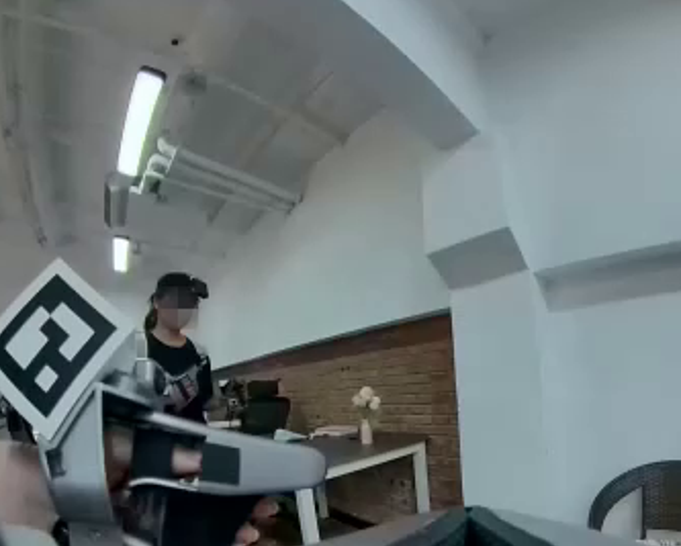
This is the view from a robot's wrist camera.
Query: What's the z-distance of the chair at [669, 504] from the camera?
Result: ~43 centimeters
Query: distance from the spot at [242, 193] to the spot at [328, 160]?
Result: ~89 centimeters
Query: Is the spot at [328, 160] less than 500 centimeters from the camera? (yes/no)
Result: yes
